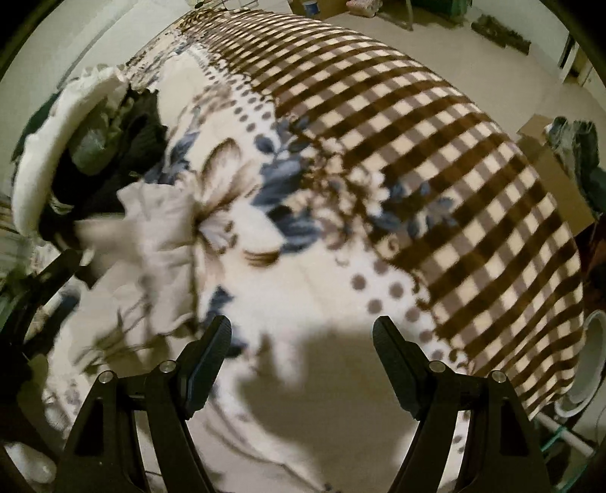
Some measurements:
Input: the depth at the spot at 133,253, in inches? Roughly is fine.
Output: 8
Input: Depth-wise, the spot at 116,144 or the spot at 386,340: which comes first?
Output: spot at 386,340
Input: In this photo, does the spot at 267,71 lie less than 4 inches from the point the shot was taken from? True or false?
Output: false
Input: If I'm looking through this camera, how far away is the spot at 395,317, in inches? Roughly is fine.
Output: 6
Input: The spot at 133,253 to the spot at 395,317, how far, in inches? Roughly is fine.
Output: 10
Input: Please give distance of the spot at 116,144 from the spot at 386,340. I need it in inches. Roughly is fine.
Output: 13
